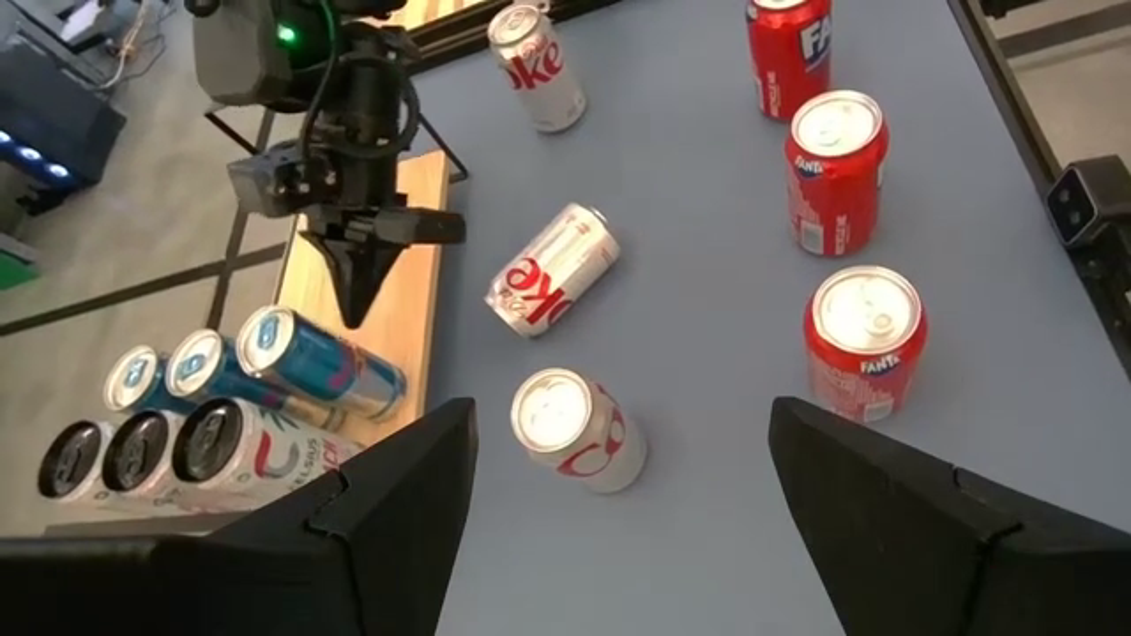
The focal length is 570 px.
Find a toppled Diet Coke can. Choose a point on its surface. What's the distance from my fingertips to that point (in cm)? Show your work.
Where the fingertips would meet: at (624, 423), depth: about 11.0 cm
Toppled Diet Coke can: at (552, 267), depth: about 47.9 cm
Forward = object depth - fingertip depth = 47.9 - 11.0 = 36.9 cm
Right of the fingertips: about -2.6 cm
Down from the fingertips: about -6.5 cm
Total distance = sqrt(forward^2 + right^2 + down^2) = sqrt(36.9^2 + (-2.6)^2 + (-6.5)^2) = 37.6 cm
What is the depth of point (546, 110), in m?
0.603
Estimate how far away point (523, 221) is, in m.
0.587
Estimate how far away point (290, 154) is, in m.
0.355
